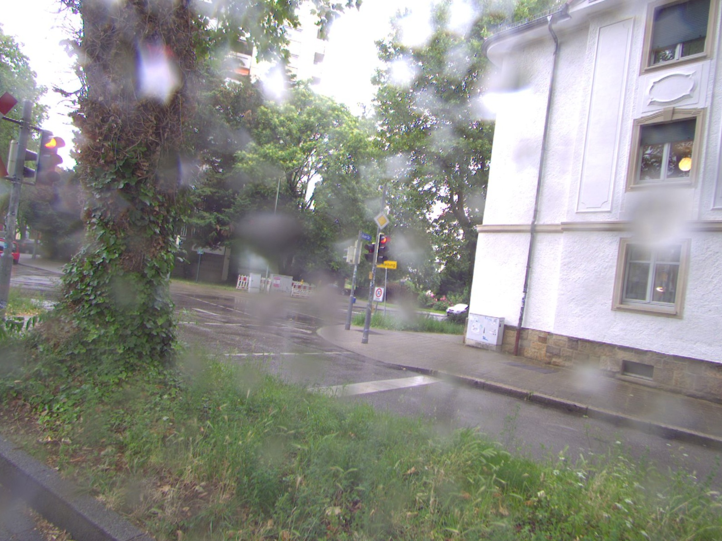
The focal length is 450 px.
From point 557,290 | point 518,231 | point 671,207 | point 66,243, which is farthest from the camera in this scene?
point 66,243

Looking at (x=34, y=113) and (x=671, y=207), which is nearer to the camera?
(x=34, y=113)

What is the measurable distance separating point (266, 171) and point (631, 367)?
92.1 ft

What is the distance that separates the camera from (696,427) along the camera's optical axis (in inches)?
279

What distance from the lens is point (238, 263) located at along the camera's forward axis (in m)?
39.7

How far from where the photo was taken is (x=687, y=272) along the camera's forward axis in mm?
10165

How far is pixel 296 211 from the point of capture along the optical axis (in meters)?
35.3

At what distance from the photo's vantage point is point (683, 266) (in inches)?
403

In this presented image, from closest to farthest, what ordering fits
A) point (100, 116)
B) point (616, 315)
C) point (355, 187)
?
1. point (100, 116)
2. point (616, 315)
3. point (355, 187)

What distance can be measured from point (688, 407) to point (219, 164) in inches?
1331

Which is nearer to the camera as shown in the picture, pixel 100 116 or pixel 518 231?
pixel 100 116

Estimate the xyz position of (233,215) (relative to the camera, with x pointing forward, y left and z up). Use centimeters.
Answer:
(3253, 915, 383)

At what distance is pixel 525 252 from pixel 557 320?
231 cm

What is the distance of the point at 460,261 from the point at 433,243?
221 centimetres

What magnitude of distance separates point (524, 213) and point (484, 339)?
13.1 ft

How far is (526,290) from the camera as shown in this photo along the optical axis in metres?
13.3

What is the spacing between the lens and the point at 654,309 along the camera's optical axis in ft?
34.5

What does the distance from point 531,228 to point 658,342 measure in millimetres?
4578

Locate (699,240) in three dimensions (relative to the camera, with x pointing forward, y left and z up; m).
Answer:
(10.08, -7.80, 0.65)

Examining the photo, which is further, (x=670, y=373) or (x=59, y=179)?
(x=670, y=373)

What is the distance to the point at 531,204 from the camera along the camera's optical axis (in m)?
13.6

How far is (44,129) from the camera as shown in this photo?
700 centimetres

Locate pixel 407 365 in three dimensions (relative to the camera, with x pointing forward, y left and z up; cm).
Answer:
(1005, -106, -208)
